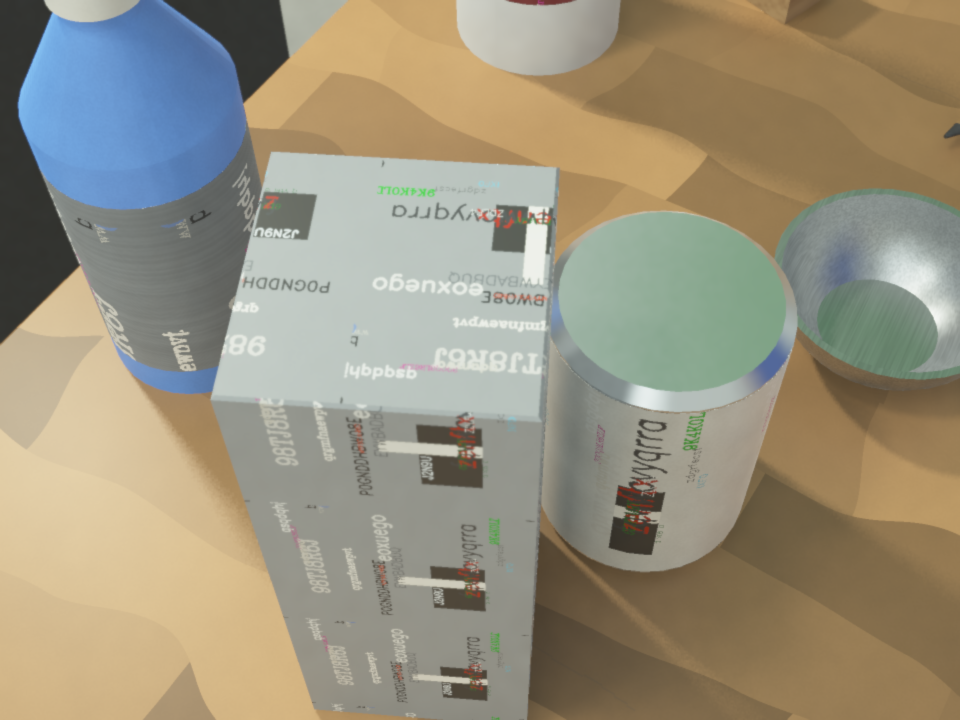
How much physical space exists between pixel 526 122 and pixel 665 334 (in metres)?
0.227

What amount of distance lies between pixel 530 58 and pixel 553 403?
0.237 metres

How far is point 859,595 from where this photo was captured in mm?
441

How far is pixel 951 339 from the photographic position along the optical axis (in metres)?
0.493

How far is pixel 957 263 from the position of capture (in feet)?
1.640

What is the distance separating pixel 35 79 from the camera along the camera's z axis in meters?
0.393

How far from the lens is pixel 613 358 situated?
1.197 ft

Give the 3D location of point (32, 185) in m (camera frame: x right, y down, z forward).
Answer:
(-0.292, -0.114, 0.846)

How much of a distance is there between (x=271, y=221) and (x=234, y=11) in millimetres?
710

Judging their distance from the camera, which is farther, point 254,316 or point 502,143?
point 502,143

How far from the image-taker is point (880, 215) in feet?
1.663

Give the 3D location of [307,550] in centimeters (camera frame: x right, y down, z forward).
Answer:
(-4.3, 4.8, 32.4)

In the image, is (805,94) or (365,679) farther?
(805,94)

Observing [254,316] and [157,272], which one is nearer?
[254,316]

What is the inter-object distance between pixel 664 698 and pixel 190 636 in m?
0.159

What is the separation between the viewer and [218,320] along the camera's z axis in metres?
0.461

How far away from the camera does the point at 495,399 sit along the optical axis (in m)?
0.267
